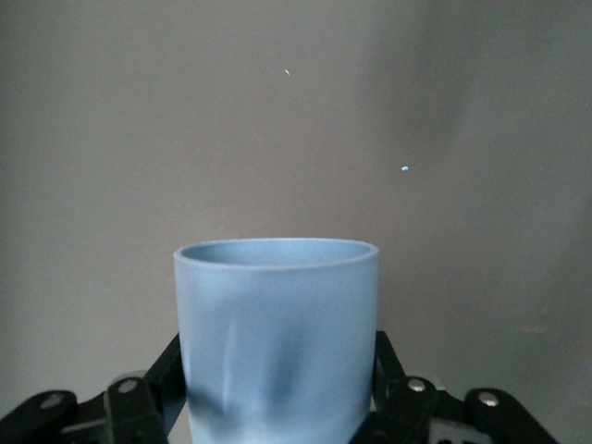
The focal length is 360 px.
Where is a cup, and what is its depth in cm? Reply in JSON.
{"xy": [278, 312], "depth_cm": 10.4}
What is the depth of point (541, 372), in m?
0.459
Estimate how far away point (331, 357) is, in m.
0.113
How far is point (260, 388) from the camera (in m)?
0.109
